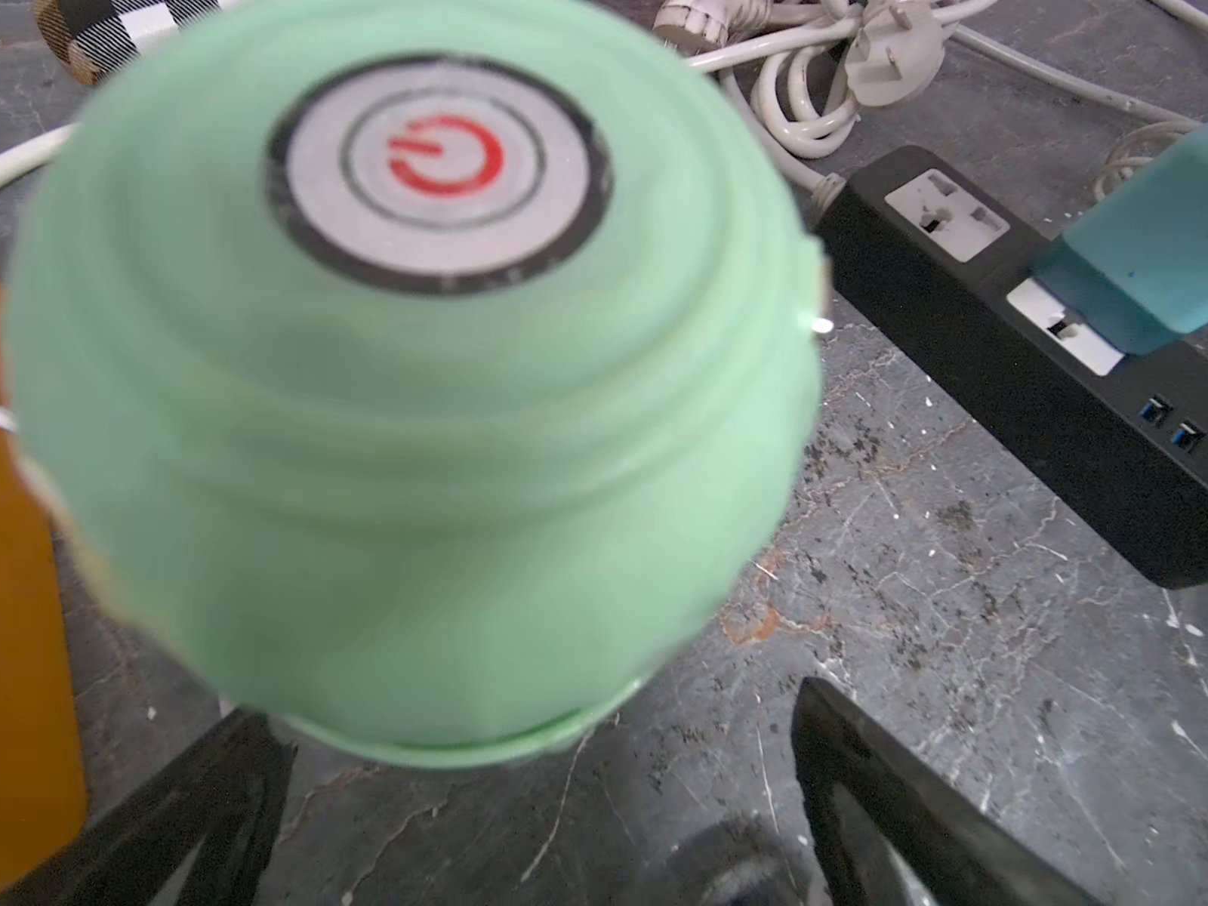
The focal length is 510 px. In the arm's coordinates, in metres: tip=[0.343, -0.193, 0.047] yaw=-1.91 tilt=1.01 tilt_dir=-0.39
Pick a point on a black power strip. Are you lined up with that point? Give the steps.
Black power strip: pixel (1105, 448)
Going straight down, the gripper lands at: (532, 728)
Error right in the image ≈ 0.171 m
Error up in the image ≈ 0.068 m
Image right, in the arm's axes = (cos(yaw), sin(yaw)) = (cos(-1.91), sin(-1.91)) = (-0.333, -0.943)
Image up, in the arm's axes = (-sin(yaw), cos(yaw)) = (0.943, -0.333)
Move = error right * image right + error up * image up = 0.171 * (-0.333, -0.943) + 0.068 * (0.943, -0.333) = (0.007, -0.184) m
Target = tip + move = (0.343, -0.193) + (0.007, -0.184) = (0.350, -0.377) m
Distance to move = sqrt(0.007^2 + (-0.184)^2) = 0.184 m
Lined up (within 0.02 m)? 0.184 >= 0.02, so no
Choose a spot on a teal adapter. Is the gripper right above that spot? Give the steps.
Teal adapter: pixel (1135, 278)
Going straight down, the gripper lands at: (532, 728)
Error right in the image ≈ 0.172 m
Error up in the image ≈ 0.105 m
Image right, in the arm's axes = (cos(yaw), sin(yaw)) = (cos(-1.91), sin(-1.91)) = (-0.333, -0.943)
Image up, in the arm's axes = (-sin(yaw), cos(yaw)) = (0.943, -0.333)
Move = error right * image right + error up * image up = 0.172 * (-0.333, -0.943) + 0.105 * (0.943, -0.333) = (0.042, -0.197) m
Target = tip + move = (0.343, -0.193) + (0.042, -0.197) = (0.385, -0.390) m
Distance to move = sqrt(0.042^2 + (-0.197)^2) = 0.201 m
Lined up (within 0.02 m)? 0.201 >= 0.02, so no
